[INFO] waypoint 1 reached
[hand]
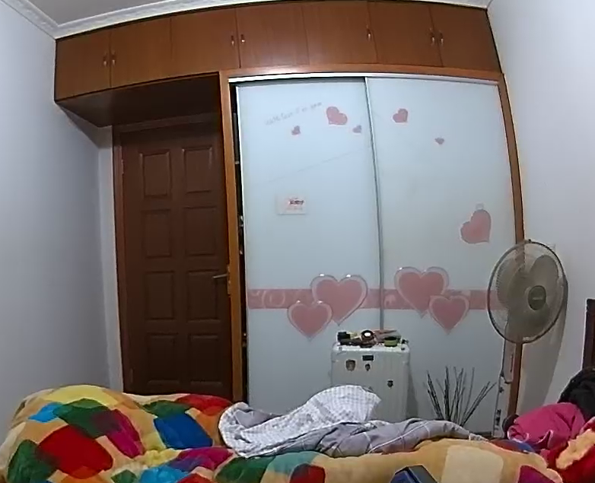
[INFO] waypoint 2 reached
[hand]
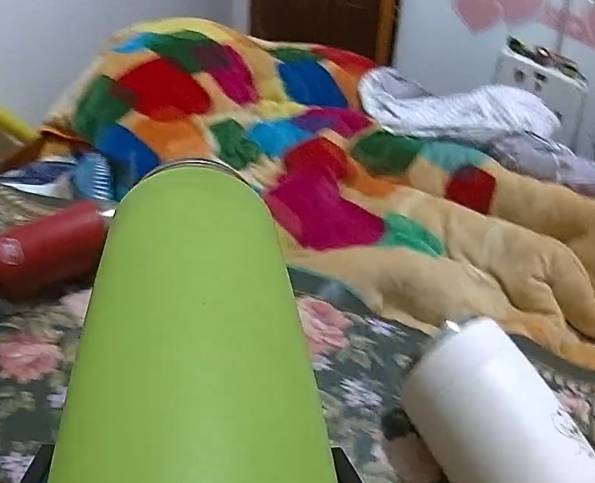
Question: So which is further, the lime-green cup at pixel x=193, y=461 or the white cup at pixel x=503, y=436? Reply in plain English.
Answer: Comparing the white cup at pixel x=503, y=436 and the lime-green cup at pixel x=193, y=461, the more distant object is the white cup.

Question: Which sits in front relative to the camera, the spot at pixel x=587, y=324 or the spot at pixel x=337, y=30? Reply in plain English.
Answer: Of the two, the spot at pixel x=587, y=324 and the spot at pixel x=337, y=30, the one nearest the camera is the spot at pixel x=587, y=324.

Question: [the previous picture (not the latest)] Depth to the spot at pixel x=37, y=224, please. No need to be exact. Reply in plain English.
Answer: Measured from the camera, the spot at pixel x=37, y=224 is 7 ft away.

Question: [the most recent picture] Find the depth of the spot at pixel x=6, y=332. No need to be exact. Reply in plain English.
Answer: Seen from the camera, the spot at pixel x=6, y=332 lies at a depth of 1 ft.

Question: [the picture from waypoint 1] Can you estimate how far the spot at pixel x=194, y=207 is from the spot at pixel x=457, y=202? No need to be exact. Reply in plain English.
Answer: Measured point to point, the spot at pixel x=457, y=202 and the spot at pixel x=194, y=207 are 6 ft apart.

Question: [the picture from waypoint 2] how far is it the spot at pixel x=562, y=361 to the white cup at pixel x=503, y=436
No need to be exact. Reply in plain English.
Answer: The actual distance between the spot at pixel x=562, y=361 and the white cup at pixel x=503, y=436 is close to 1 ft.

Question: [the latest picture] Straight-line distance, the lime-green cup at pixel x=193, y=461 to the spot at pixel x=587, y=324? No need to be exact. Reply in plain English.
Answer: The distance of the lime-green cup at pixel x=193, y=461 from the spot at pixel x=587, y=324 is about 2 ft.

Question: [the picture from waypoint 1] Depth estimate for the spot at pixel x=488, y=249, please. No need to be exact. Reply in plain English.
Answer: The distance between the lens and the spot at pixel x=488, y=249 is 8 ft.

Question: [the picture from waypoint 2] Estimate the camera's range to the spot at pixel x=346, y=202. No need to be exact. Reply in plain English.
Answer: The depth of the spot at pixel x=346, y=202 is 2 ft.

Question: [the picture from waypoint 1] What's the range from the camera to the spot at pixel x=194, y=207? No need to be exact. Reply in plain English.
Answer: The camera's distance to the spot at pixel x=194, y=207 comes out to 10 ft.

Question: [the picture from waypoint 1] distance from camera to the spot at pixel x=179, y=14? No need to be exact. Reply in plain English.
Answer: The photo places the spot at pixel x=179, y=14 at a depth of 8 ft.

